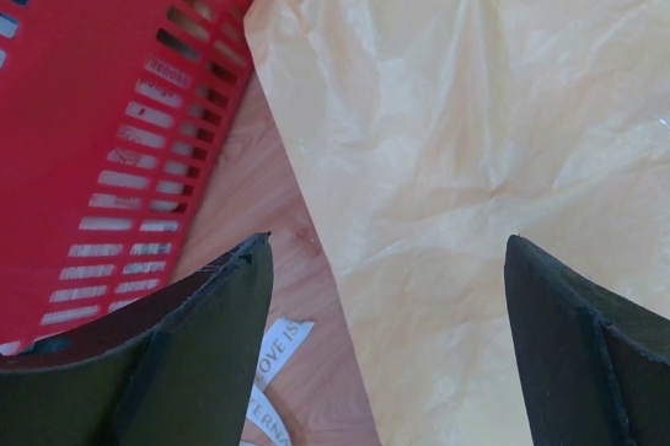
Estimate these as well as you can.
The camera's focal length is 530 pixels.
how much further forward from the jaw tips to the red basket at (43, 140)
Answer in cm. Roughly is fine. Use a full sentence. Only counting the approach direction, the red basket at (43, 140) is forward of the fingertip plane by 11 cm.
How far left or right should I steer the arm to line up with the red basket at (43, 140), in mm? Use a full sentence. The side-to-side move that centers the gripper on the red basket at (43, 140) is 181 mm to the left.
